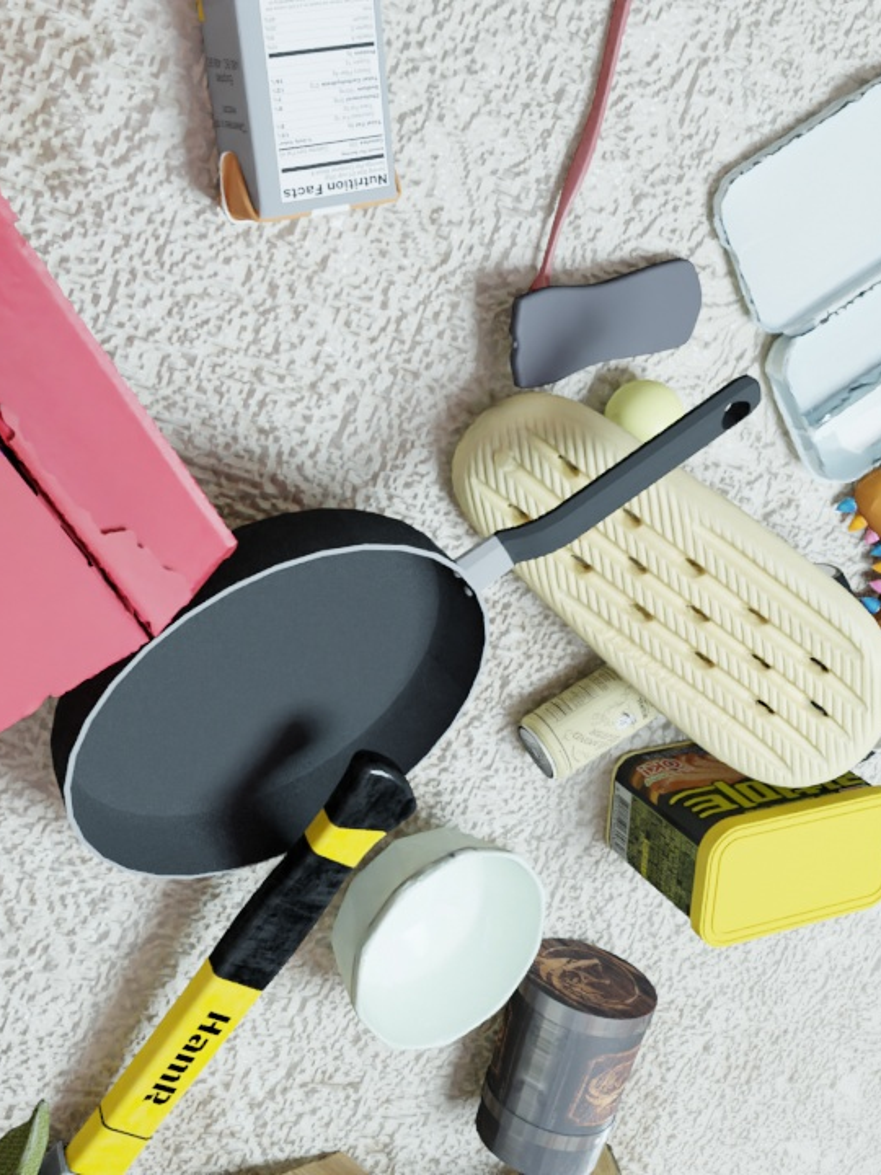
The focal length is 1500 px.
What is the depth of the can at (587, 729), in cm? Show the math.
Edge pixels: (530, 756), (634, 689)
True span ≈ 6.6 cm
Span in pixels = √((634 - 530)² + (756 - 689)²) = 124 px
Distance = focal length · true span / span in pixels = 1500 · 6.6 / 124 = 79.8 cm
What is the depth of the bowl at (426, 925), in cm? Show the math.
Edge pixels: (438, 828), (438, 1047)
True span ≈ 11.4 cm
Span in pixels = 1047 - 828 = 219 px
Distance = focal length · true span / span in pixels = 1500 · 11.4 / 219 = 78.1 cm
